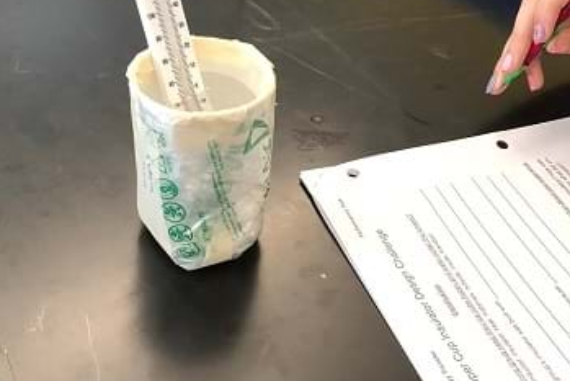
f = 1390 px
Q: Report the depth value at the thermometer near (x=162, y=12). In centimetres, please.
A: 76.0
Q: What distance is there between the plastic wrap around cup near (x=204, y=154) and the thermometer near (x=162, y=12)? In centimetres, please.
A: 8.2
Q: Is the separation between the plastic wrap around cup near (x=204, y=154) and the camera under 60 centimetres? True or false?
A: False.
